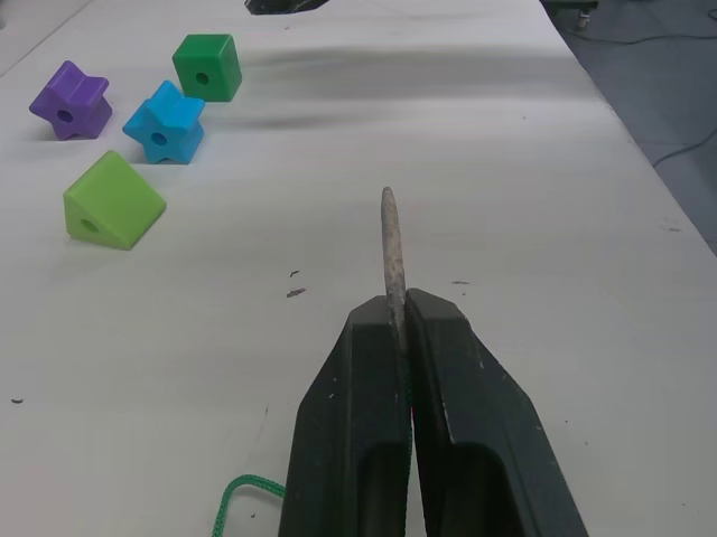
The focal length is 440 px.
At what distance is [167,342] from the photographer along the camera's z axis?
156mm

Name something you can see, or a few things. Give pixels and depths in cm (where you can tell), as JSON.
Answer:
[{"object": "blue star-shaped block", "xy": [164, 124], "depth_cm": 20.9}, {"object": "light green wedge-shaped block", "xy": [111, 201], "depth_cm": 18.2}, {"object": "purple star-shaped block", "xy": [70, 101], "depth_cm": 23.1}, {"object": "dark green cube", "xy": [207, 67], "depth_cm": 25.1}, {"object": "thin green cord lace", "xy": [390, 252]}]

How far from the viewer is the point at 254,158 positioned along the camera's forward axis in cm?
22.6

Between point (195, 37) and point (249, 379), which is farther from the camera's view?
point (195, 37)

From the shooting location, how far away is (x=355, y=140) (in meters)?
0.233

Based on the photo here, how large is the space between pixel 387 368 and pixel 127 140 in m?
0.234

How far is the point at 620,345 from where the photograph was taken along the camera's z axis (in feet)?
0.484

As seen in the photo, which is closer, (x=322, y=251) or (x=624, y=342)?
(x=624, y=342)

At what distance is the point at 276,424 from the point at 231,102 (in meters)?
0.204

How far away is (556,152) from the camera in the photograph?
0.723 feet

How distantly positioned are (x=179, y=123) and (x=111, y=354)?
11.4cm

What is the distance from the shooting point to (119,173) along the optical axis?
0.185m

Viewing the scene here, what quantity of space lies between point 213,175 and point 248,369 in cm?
11.3

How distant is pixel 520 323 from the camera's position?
154 millimetres

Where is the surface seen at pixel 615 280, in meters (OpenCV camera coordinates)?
(0.098, 0.005, 0.166)

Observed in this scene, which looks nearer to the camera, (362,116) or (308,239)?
(308,239)

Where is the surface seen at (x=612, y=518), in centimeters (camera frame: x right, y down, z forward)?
(6.7, 6.6, 11.4)

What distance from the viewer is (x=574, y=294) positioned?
0.531 ft
